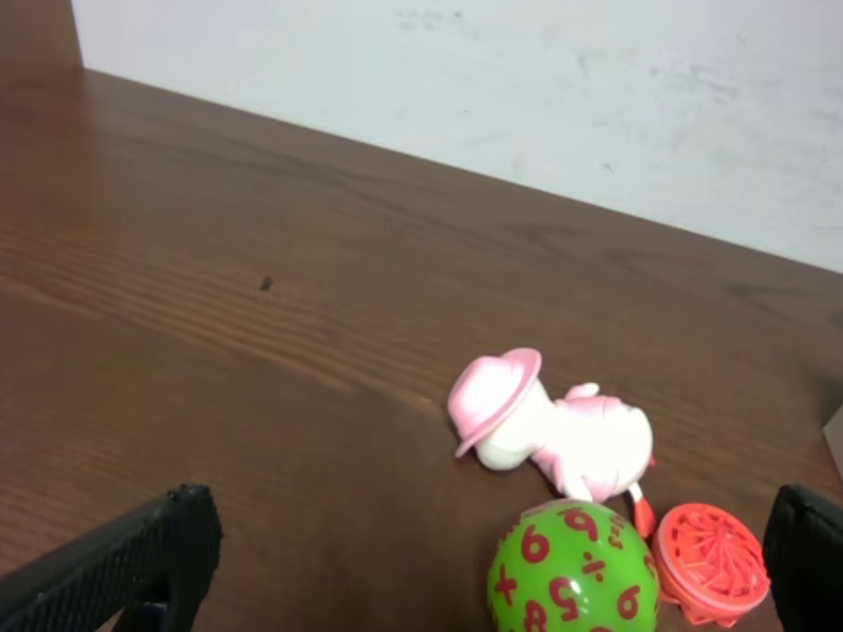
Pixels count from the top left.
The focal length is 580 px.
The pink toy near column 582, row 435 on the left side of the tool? no
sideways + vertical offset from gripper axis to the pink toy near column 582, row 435 right: 5.0 centimetres / down: 10.9 centimetres
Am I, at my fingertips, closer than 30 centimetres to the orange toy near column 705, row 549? yes
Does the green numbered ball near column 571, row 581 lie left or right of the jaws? right
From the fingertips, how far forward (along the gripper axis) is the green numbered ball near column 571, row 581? about 6.7 centimetres
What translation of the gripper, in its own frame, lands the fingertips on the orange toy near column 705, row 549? right: 10.4 centimetres / down: 14.3 centimetres / forward: 12.0 centimetres
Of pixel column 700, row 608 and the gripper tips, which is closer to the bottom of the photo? pixel column 700, row 608
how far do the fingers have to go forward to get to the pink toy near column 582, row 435 about 16.0 centimetres
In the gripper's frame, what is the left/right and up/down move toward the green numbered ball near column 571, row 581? right: 3.2 centimetres / down: 9.8 centimetres
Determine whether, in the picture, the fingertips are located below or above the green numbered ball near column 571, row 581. above
